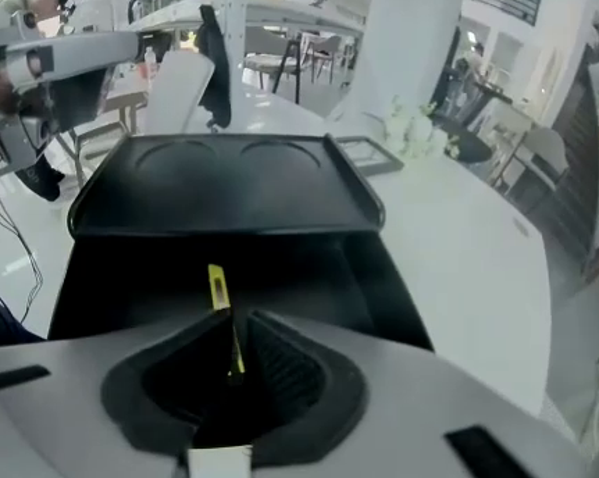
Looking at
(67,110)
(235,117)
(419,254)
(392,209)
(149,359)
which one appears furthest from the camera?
(235,117)

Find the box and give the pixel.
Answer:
(213,257)

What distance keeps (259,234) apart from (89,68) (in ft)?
0.586

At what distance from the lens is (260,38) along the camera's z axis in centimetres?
91.5

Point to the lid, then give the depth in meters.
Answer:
[213,182], 0.161 meters

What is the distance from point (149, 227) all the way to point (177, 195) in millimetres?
37

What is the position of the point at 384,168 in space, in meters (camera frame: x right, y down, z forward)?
(0.160, -0.124, 0.374)

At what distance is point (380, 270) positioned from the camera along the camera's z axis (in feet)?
0.586

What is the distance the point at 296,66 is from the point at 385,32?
99.0 cm

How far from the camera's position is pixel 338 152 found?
0.726 ft

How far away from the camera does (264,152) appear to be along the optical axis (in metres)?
0.204

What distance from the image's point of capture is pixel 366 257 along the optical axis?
194 mm

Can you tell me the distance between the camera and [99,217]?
0.109 metres

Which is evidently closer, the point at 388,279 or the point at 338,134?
the point at 388,279

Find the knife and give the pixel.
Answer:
[218,291]

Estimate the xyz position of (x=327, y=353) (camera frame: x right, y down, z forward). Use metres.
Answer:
(0.012, 0.045, 0.081)

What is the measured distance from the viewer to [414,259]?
0.871 ft

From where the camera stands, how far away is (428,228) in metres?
0.310

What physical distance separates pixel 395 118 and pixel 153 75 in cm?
140.1

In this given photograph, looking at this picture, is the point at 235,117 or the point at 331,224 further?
the point at 235,117
